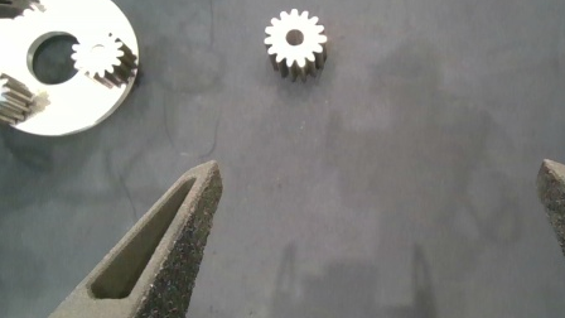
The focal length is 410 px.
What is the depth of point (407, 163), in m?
0.348
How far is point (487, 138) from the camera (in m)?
0.351
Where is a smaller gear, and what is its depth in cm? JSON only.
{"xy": [294, 39], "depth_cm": 34.4}
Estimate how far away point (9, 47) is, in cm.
35.0
